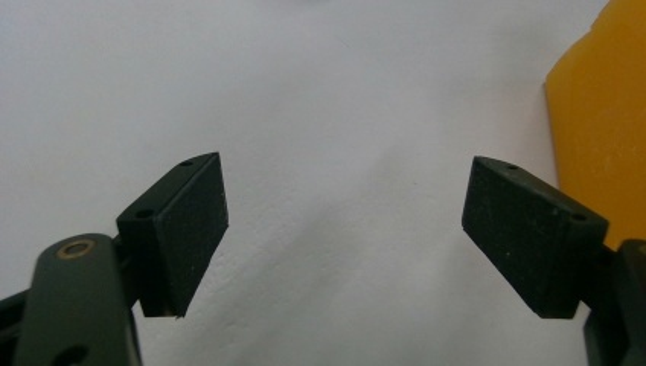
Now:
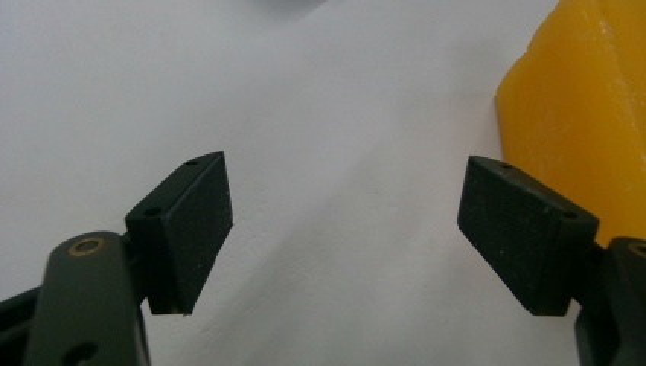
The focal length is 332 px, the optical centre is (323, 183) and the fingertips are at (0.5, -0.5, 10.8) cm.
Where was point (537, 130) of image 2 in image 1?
[603, 117]
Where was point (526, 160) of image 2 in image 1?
[586, 152]
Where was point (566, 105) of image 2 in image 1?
[645, 88]
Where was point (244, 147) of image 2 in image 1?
[261, 139]
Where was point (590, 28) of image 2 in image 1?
out of view
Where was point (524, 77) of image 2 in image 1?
[586, 59]
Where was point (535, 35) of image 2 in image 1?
[602, 12]
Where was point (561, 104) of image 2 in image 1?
[638, 86]
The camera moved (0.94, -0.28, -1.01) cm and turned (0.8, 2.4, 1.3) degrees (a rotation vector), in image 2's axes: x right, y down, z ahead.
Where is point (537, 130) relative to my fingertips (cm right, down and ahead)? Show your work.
Same point in image 1: (603, 117)
Lens distortion: small
Without the rotation = (603, 117) rotated by (-0.8, -2.4, -1.3) degrees = (578, 118)
Disparity in x = 578 - 537 = 41 px
Pixels from centre = 578 - 323 = 255 px
Depth = (focal length * move right - pixels from centre * move ahead) / disparity = (332 * 0.94 - 255 * (-1.01)) / 41 = (312.08 - (-257.55)) / 41 = 569.63 / 41 = 13.9 cm
Right of the camera = (x - centre x) * depth / focal length = (537 - 323) * 13.9 / 332 = 9.0 cm
Down from the camera = (y - centre y) * depth / focal length = (130 - 183) * 13.9 / 332 = -2.2 cm
From the fingertips = (right, down, depth) - fingertips = (9.0, -2.2, 13.9) - (0.5, -0.5, 10.8) = (8.5, -1.7, 3.1) cm
Between the fingers? no
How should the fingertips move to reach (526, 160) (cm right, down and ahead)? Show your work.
Same point in image 1: (586, 152)
Lens distortion: small
Without the rotation = (586, 152) rotated by (-0.8, -2.4, -1.3) degrees = (563, 152)
Disparity in x = 563 - 526 = 37 px
Pixels from centre = 563 - 323 = 240 px
Depth = (focal length * move right - pixels from centre * move ahead) / disparity = (332 * 0.94 - 240 * (-1.01)) / 37 = (312.08 - (-242.4)) / 37 = 554.48 / 37 = 15.0 cm
Right of the camera = (x - centre x) * depth / focal length = (526 - 323) * 15.0 / 332 = 9.2 cm
Down from the camera = (y - centre y) * depth / focal length = (160 - 183) * 15.0 / 332 = -1.0 cm
From the fingertips = (right, down, depth) - fingertips = (9.2, -1.0, 15.0) - (0.5, -0.5, 10.8) = (8.7, -0.5, 4.2) cm
Between the fingers? no
